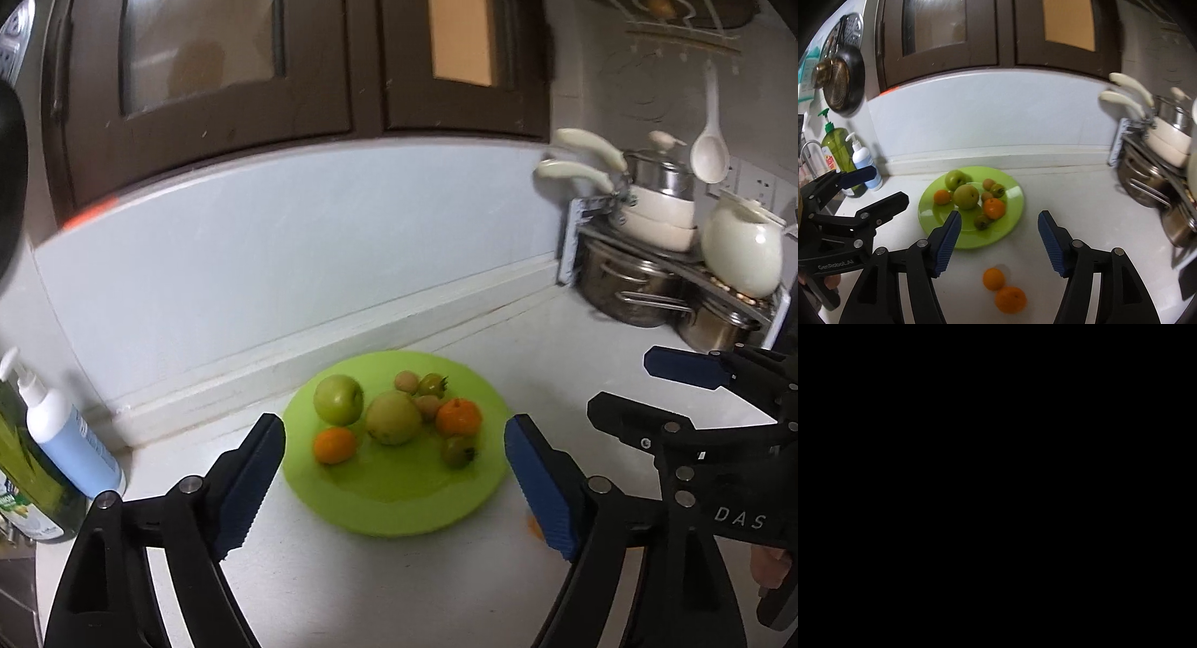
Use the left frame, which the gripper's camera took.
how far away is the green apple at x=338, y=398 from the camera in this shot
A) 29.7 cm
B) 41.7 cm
A
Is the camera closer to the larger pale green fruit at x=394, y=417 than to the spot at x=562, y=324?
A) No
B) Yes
B
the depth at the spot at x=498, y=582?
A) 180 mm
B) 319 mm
A
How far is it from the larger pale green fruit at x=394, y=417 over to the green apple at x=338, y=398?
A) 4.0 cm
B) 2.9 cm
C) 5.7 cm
C
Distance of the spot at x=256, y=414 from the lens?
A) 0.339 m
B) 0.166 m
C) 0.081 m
A
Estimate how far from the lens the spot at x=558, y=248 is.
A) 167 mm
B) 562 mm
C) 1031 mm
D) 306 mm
B
